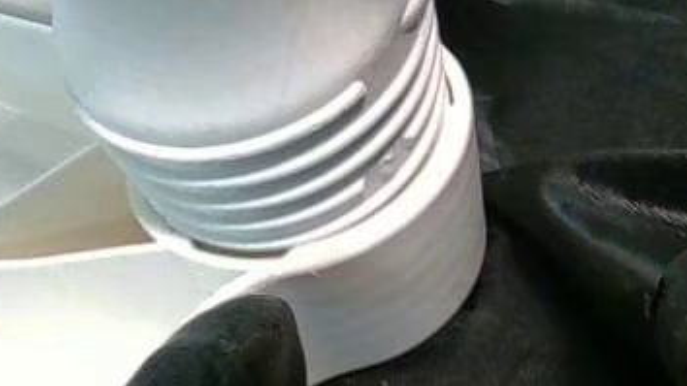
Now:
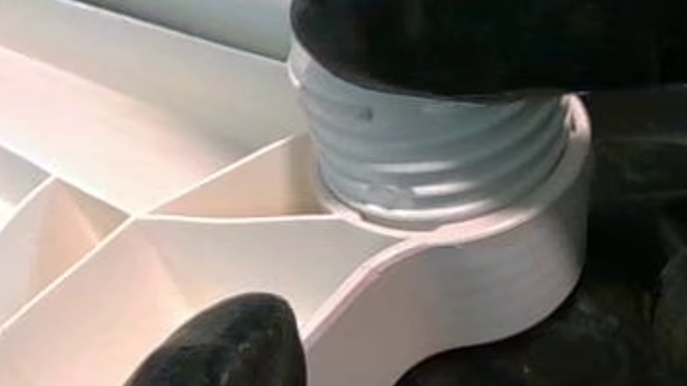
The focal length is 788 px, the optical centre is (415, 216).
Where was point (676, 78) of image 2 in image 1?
moved
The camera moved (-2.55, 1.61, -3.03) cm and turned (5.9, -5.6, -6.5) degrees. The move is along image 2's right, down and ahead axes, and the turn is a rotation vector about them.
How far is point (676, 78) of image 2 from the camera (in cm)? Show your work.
In image 1: it moved, so can't triangulate
Estimated depth ≈ 9.6 cm
